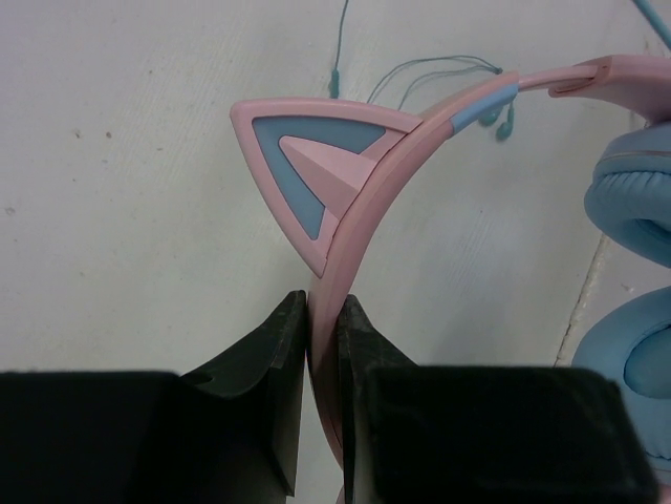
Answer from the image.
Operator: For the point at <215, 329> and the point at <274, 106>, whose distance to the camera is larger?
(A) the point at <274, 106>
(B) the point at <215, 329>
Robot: B
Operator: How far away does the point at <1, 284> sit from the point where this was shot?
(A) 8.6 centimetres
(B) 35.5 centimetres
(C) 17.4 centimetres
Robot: B
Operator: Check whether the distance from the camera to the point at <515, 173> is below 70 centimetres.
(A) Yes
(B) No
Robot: A
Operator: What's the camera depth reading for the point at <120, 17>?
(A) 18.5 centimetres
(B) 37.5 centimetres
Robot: B
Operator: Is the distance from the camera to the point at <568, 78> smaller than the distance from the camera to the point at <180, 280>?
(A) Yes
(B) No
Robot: A
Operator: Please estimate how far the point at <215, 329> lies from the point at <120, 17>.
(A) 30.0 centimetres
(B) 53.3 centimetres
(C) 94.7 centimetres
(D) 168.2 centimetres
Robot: A
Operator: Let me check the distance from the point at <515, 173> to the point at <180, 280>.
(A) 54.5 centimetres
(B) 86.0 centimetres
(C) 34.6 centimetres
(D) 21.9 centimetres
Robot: C
